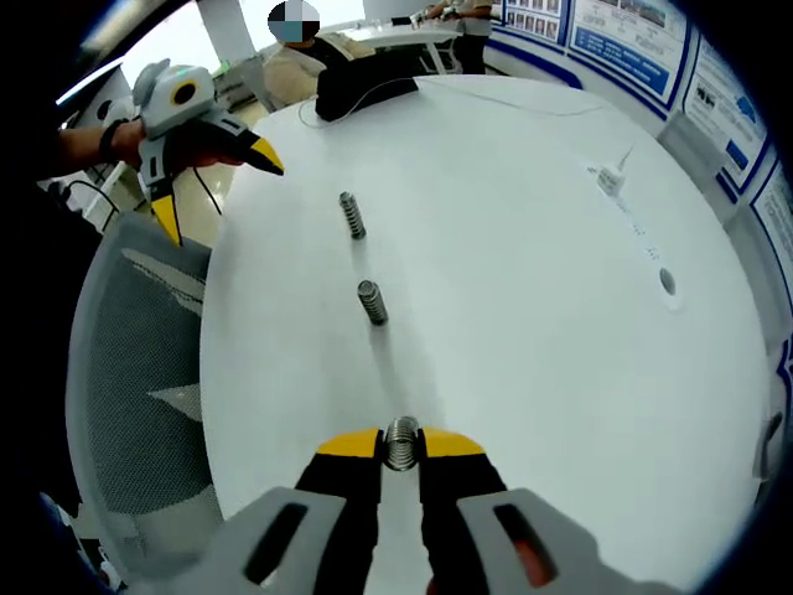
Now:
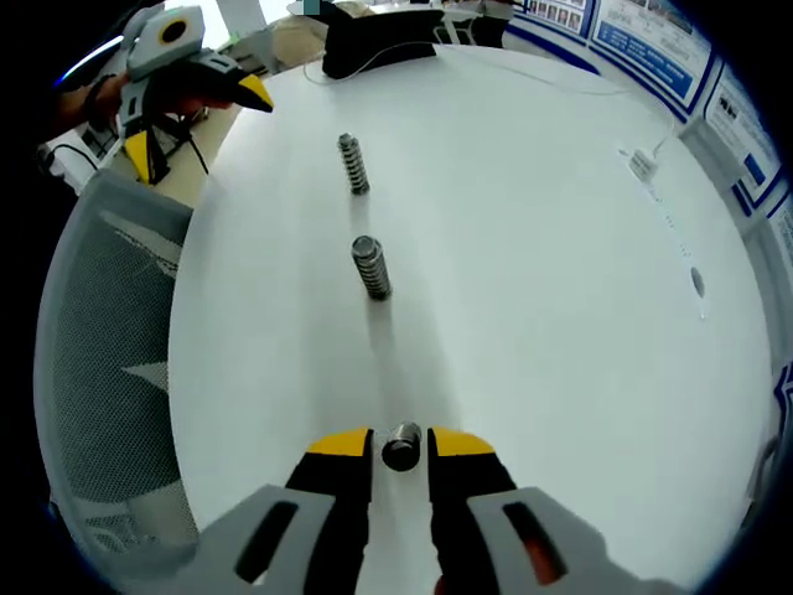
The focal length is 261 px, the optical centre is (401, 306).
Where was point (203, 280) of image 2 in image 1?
[227, 314]
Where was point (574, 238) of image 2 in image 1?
[546, 258]
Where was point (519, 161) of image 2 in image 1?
[496, 192]
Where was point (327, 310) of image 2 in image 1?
[338, 336]
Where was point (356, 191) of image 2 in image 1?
[355, 236]
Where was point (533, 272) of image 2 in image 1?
[508, 292]
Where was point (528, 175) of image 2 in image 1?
[504, 204]
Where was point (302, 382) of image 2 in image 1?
[321, 395]
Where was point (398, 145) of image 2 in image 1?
[388, 187]
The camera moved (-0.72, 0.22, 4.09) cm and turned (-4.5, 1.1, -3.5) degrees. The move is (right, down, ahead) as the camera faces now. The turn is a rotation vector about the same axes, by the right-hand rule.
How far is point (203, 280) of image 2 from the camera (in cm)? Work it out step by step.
Same point in image 1: (227, 314)
Lens distortion: too large to triangulate
Depth by eye ≈ 19.2 cm
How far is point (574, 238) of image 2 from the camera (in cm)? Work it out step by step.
Same point in image 1: (546, 258)
Lens distortion: too large to triangulate
Depth by eye ≈ 18.3 cm
